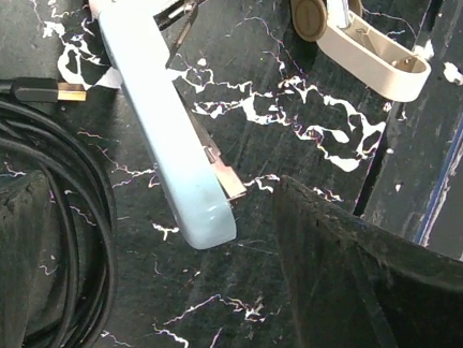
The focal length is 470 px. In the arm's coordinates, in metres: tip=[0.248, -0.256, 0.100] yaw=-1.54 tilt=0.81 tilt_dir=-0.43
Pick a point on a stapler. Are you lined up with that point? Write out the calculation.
Stapler: pixel (162, 105)
Where the gripper would land, going straight down: (87, 135)
Offset right in the picture ~ 0.011 m
Offset up in the picture ~ 0.022 m
Picture right, in the arm's axes = (cos(yaw), sin(yaw)) = (cos(-1.54), sin(-1.54)) = (0.031, -1.000)
Picture up, in the arm's axes = (-sin(yaw), cos(yaw)) = (1.000, 0.031)
Move = offset right * picture right + offset up * picture up = 0.011 * (0.031, -1.000) + 0.022 * (1.000, 0.031) = (0.022, -0.010) m
New position = tip + move = (0.248, -0.256) + (0.022, -0.010) = (0.270, -0.266) m
Distance to move = sqrt(0.022**2 + (-0.010)**2) = 0.024 m
Lined up (within 0.02 m)? 0.024 >= 0.02, so no
